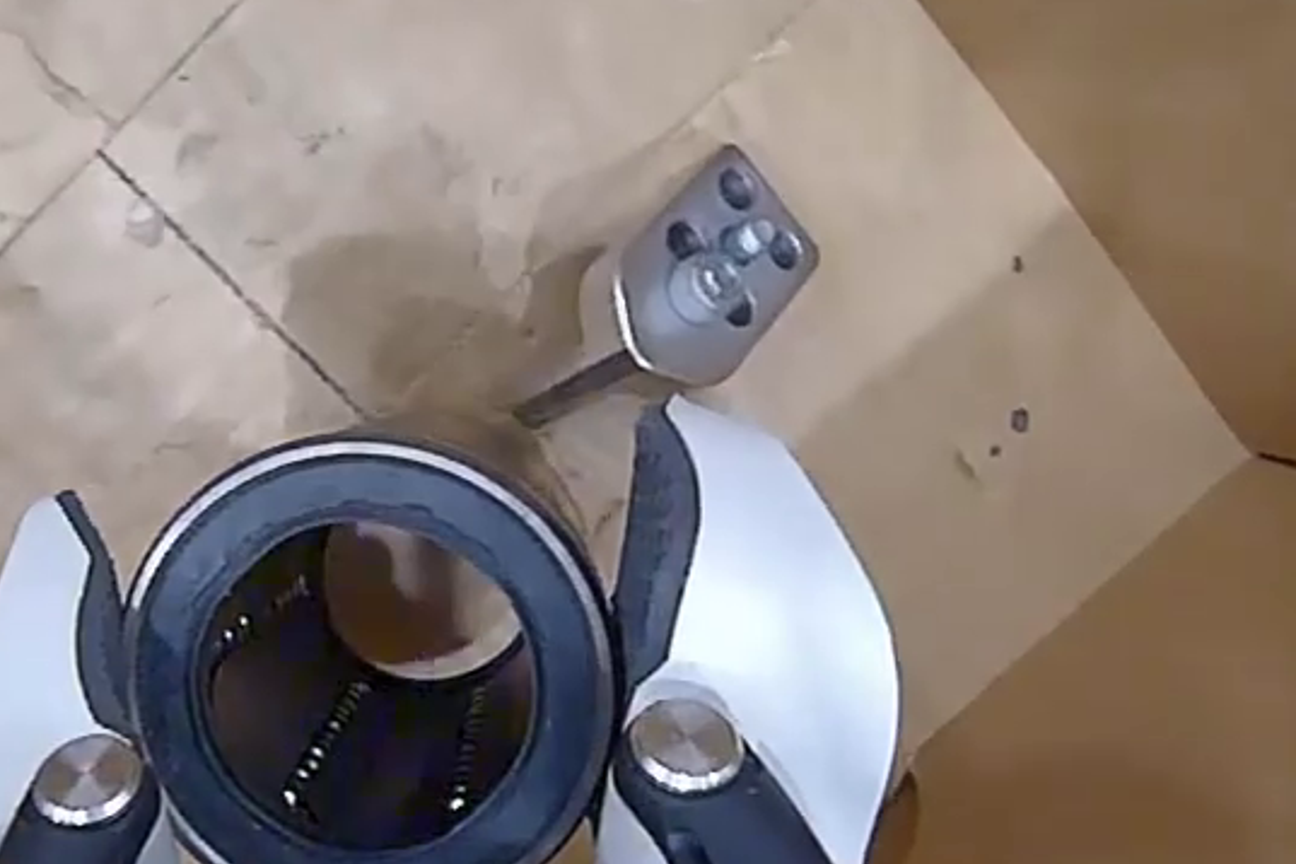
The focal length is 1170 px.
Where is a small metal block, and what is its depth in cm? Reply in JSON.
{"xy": [708, 266], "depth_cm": 17.1}
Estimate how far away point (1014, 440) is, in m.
0.208
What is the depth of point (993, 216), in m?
0.198
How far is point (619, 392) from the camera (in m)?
0.192
